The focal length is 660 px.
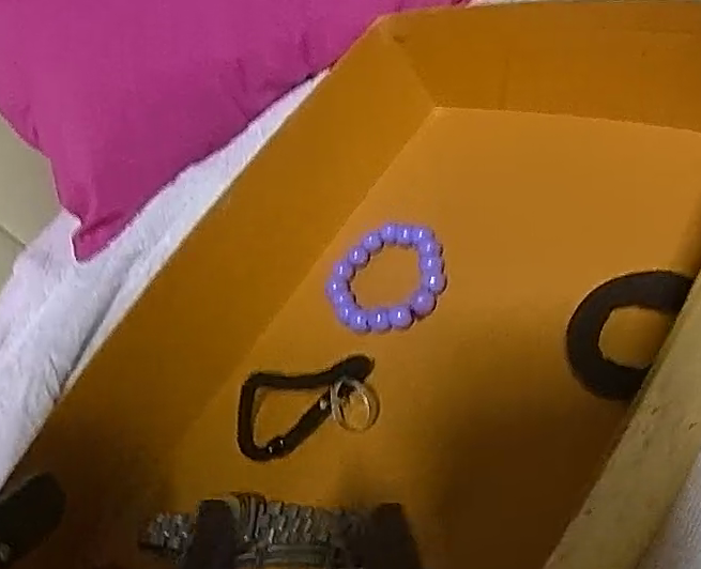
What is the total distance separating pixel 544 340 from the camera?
0.212 m

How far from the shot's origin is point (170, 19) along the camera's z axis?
1.528ft

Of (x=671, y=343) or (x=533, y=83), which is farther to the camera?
(x=533, y=83)

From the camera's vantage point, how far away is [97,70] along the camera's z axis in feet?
1.505

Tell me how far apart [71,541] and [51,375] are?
0.161 meters

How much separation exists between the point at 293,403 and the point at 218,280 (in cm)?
6.6

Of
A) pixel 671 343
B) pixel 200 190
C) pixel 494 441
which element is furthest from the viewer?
pixel 200 190

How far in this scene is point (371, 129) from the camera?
319mm

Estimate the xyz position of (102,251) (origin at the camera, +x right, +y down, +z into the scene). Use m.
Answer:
(-0.189, -0.027, 0.480)

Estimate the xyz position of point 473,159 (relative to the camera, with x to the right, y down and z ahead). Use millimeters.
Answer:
(57, -58, 297)

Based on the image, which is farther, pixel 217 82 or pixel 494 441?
pixel 217 82

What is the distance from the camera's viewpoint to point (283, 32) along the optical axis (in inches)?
18.64

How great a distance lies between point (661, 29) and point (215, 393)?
0.238 metres

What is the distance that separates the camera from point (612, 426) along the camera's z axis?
7.07 inches

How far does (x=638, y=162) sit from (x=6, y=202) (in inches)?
19.79

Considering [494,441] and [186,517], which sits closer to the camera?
[494,441]

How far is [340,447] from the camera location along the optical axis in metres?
0.227

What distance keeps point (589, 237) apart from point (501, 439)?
8.3 centimetres

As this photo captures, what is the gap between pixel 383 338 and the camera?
25.1cm

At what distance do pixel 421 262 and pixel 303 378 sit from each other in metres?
0.065

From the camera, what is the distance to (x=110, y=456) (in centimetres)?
26.2

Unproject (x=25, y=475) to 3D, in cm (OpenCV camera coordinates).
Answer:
(-13.4, 7.7, 24.0)

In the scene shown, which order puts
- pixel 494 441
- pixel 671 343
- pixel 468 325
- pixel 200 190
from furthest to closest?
1. pixel 200 190
2. pixel 468 325
3. pixel 494 441
4. pixel 671 343
